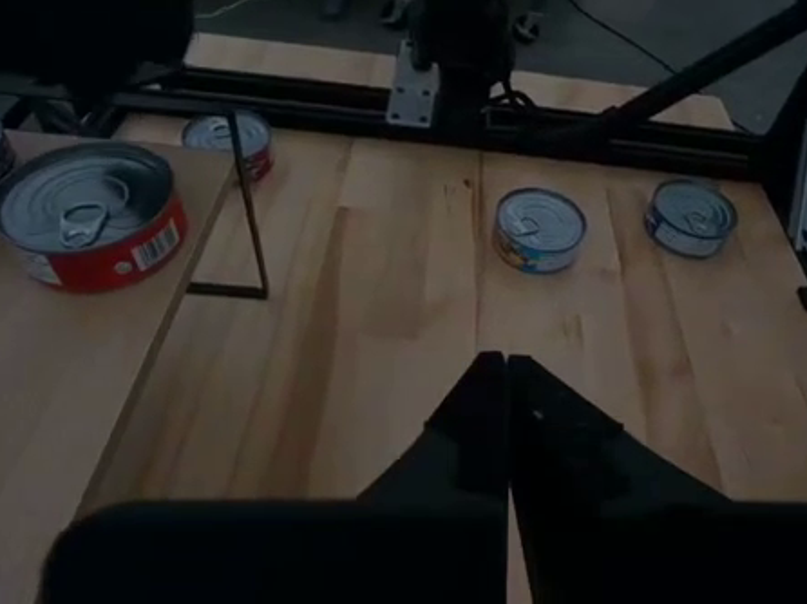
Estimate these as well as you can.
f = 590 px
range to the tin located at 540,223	0.547 m.
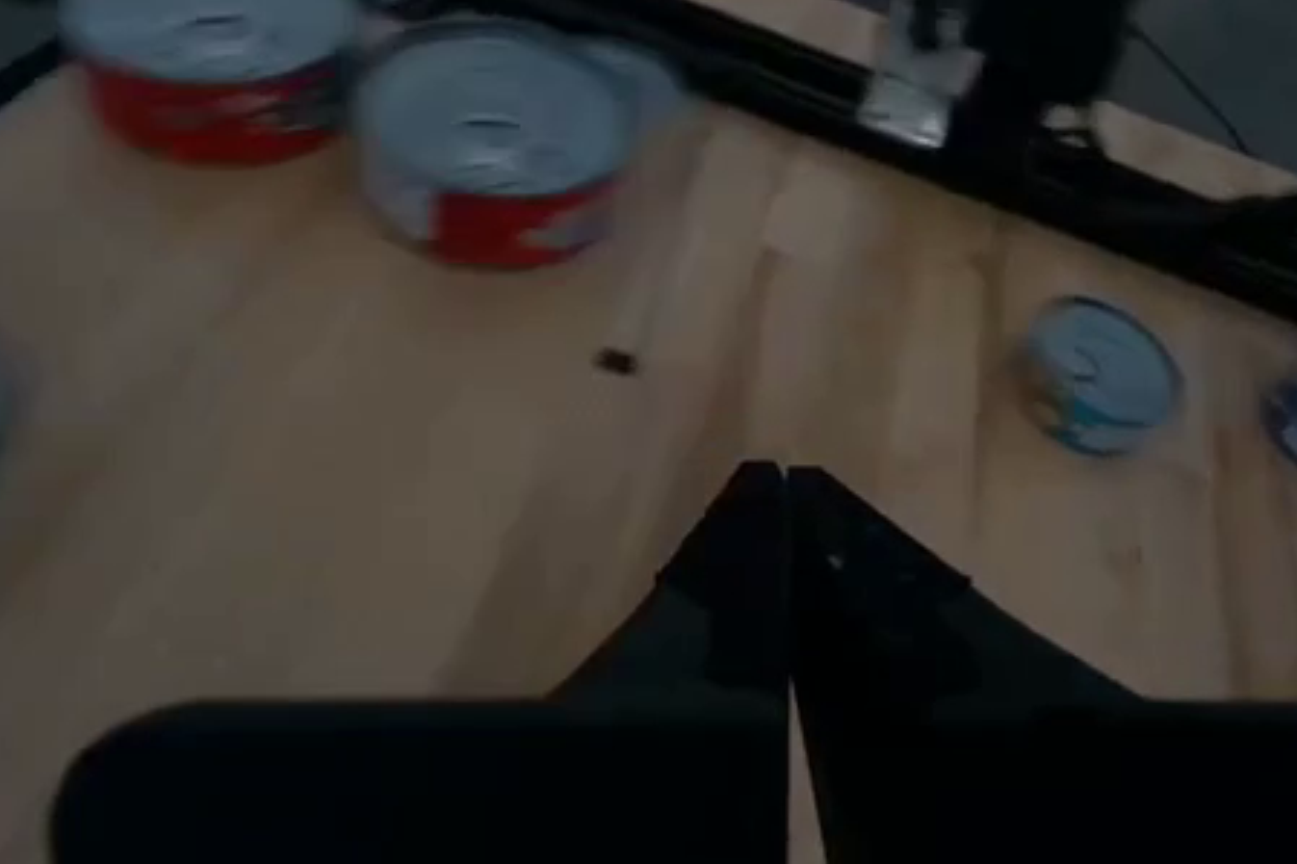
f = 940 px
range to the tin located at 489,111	0.284 m.
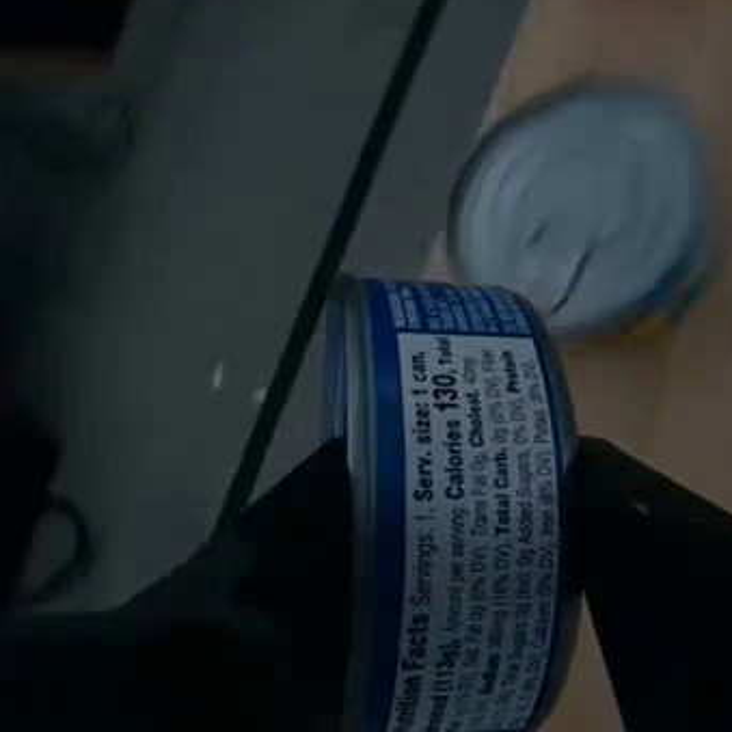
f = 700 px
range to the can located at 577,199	0.215 m.
